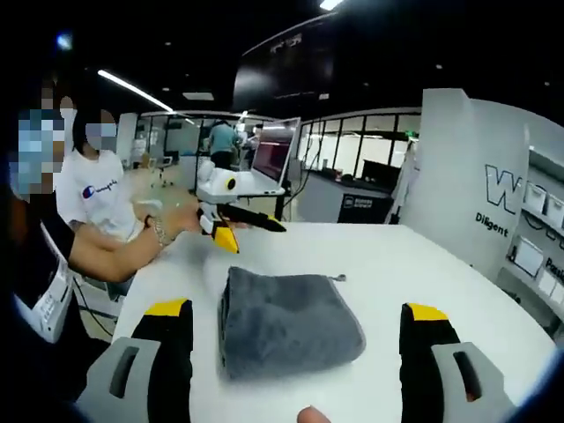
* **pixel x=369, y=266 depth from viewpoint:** 500 mm
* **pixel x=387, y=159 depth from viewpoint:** 2387 mm
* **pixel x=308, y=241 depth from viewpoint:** 661 mm
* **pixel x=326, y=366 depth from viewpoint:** 193 mm
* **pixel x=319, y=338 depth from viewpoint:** 242 mm
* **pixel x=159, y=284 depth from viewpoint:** 314 mm
